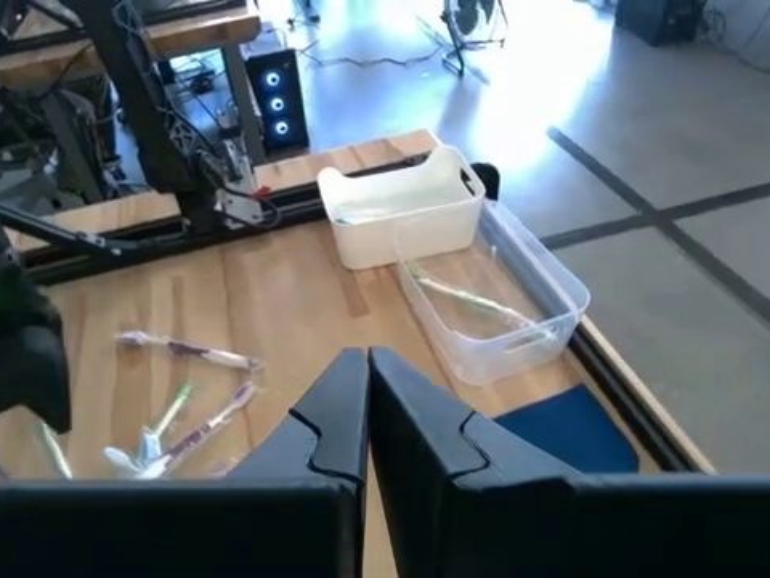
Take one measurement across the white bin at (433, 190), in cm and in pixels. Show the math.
Real size ≈ 19.2 cm
Opposite edges: (331, 221), (483, 192)
Size in the image = √((483 - 331)² + (221 - 192)²) = 155 px
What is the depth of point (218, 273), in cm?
70.7
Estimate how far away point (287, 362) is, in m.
0.584
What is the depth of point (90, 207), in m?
0.864
